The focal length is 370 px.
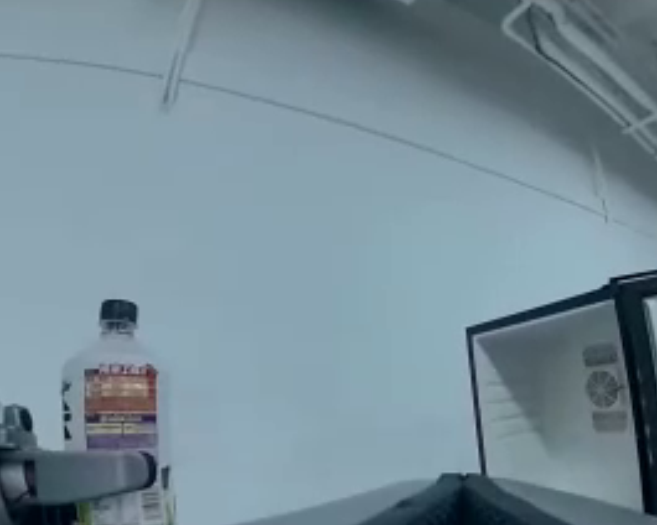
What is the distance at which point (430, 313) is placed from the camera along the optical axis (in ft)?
4.536

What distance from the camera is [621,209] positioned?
2098mm

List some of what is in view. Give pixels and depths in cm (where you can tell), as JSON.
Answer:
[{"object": "fridge", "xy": [568, 382], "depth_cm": 69.8}, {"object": "held bottle", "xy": [115, 407]}]

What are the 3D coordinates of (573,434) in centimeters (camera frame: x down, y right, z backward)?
(39.8, 53.0, -66.4)

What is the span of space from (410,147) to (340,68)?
45.4cm

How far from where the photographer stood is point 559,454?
692 millimetres

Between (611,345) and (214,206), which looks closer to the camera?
(611,345)

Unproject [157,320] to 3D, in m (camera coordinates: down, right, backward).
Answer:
(0.159, -0.495, -1.100)

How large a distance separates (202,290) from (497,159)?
1478mm

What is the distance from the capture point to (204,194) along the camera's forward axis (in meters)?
1.238

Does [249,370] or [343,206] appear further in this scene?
[343,206]

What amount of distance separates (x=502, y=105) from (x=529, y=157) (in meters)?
0.342

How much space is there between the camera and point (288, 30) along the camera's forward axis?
151.3 cm

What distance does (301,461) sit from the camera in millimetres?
1099

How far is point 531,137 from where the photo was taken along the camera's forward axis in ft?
6.235

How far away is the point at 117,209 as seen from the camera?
1.140 metres

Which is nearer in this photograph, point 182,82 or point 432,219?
point 182,82

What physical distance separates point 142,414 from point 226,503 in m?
0.972
